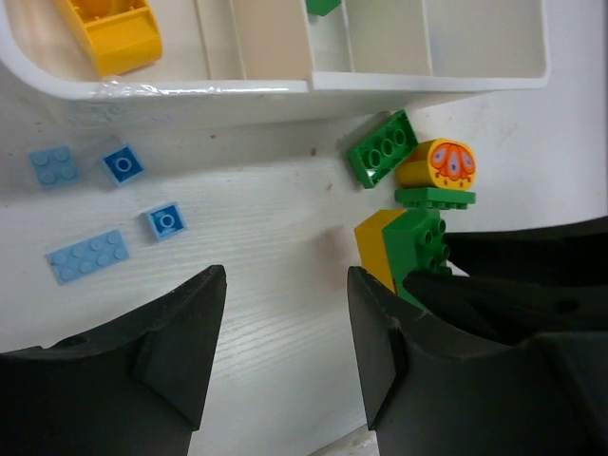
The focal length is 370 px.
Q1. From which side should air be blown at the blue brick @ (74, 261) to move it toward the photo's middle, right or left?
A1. Left

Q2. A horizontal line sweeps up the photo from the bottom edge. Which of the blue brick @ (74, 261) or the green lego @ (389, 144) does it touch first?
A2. The blue brick

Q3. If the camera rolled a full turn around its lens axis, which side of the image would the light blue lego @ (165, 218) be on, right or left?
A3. Left

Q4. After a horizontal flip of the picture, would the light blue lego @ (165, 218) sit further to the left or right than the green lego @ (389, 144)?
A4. Right

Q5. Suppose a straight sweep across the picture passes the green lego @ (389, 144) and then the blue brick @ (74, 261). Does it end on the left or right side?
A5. Left

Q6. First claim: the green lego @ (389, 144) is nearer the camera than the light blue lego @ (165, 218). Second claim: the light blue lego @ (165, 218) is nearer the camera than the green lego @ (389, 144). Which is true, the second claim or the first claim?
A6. The second claim

